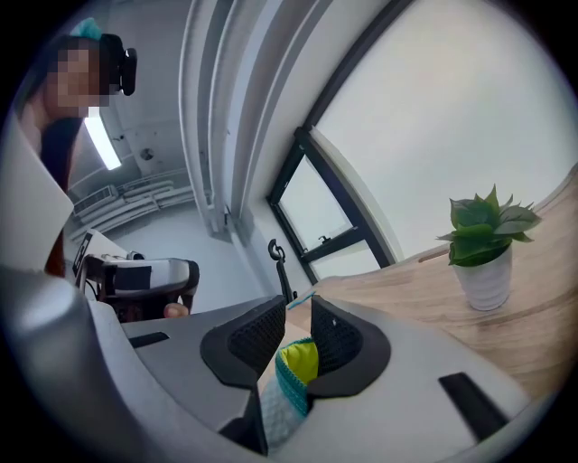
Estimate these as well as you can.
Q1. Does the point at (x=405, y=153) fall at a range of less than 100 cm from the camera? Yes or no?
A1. Yes.

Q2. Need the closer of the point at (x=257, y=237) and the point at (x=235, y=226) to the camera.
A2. point at (x=257, y=237)

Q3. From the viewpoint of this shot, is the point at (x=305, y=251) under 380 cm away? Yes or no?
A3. Yes.

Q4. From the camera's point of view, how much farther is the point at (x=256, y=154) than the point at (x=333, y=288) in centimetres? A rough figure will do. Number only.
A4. 43

